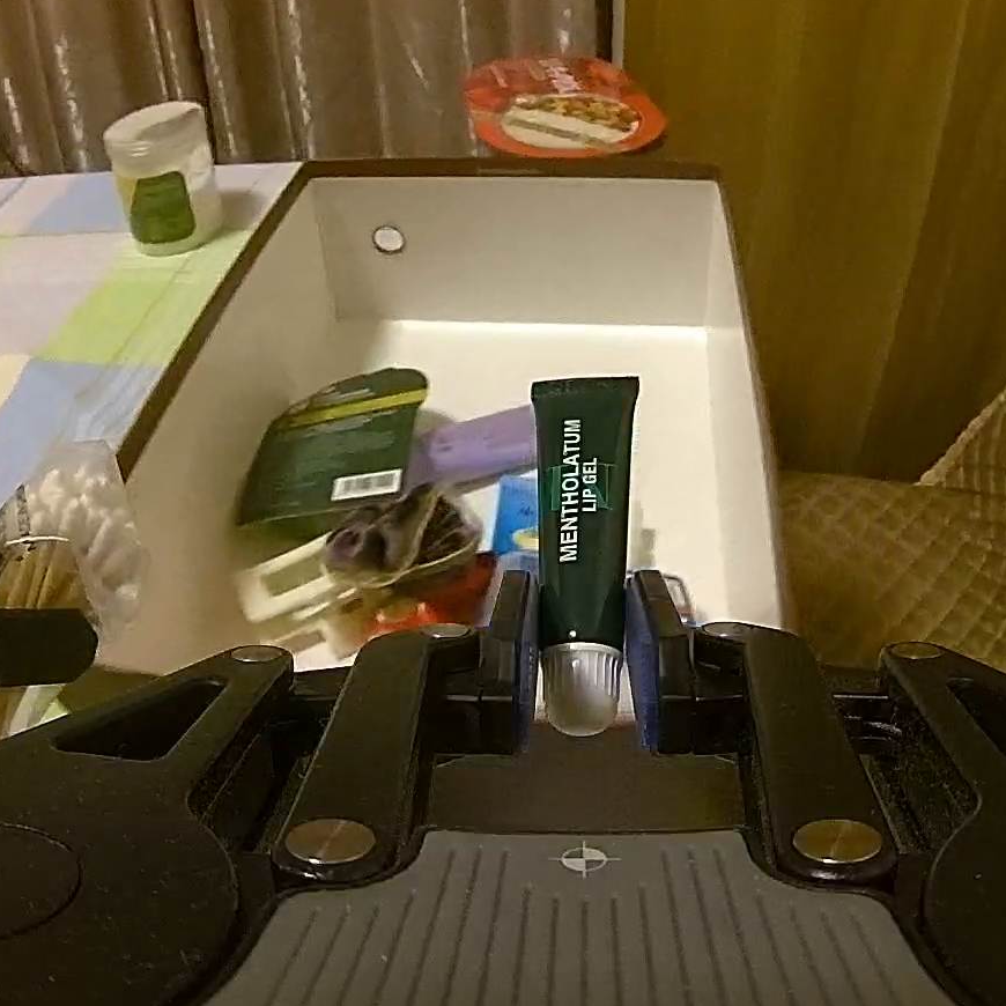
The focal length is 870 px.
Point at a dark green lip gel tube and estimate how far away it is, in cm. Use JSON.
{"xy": [582, 416], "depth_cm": 16.6}
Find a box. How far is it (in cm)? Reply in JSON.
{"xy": [492, 276], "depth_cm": 52.5}
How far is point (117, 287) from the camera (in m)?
0.590
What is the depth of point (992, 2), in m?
0.648
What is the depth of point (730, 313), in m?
0.421
